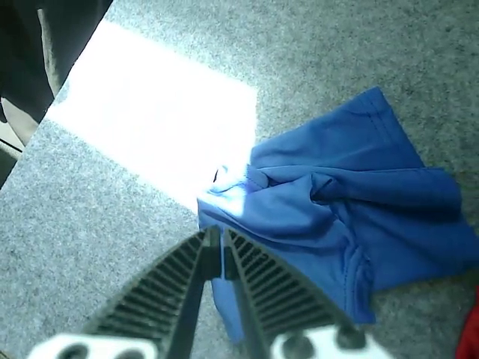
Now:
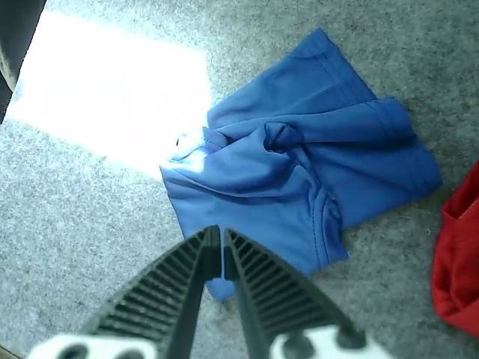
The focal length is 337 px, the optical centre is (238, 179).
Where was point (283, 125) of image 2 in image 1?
[330, 178]
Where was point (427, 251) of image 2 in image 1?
[455, 328]
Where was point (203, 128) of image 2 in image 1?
[247, 165]
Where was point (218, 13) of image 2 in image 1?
[276, 54]
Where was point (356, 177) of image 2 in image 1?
[394, 241]
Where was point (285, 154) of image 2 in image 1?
[327, 207]
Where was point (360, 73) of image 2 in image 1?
[410, 138]
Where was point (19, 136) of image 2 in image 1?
[56, 138]
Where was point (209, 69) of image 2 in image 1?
[259, 106]
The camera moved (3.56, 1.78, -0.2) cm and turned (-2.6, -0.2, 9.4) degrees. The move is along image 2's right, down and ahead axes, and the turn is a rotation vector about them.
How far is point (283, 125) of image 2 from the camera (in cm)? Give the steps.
In image 1: (330, 178)
Lens distortion: small
Without the rotation = (330, 178) rotated by (2.6, 0.2, -9.4) degrees = (329, 148)
Shift in x = 329 - 283 = 46 px
Pixels from centre = 329 - 238 = 91 px
Depth = (focal length * move right - pixels from centre * move ahead) / shift = (337 * 3.56 - 91 * (-0.2)) / 46 = (1199.72 - (-18.2)) / 46 = 1217.92 / 46 = 26.5 cm
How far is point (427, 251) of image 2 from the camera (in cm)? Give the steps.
In image 1: (455, 328)
Lens distortion: small
Without the rotation = (455, 328) rotated by (2.6, 0.2, -9.4) degrees = (473, 274)
Shift in x = 473 - 427 = 46 px
Pixels from centre = 473 - 238 = 235 px
Depth = (focal length * move right - pixels from centre * move ahead) / shift = (337 * 3.56 - 235 * (-0.2)) / 46 = (1199.72 - (-47)) / 46 = 1246.72 / 46 = 27.1 cm
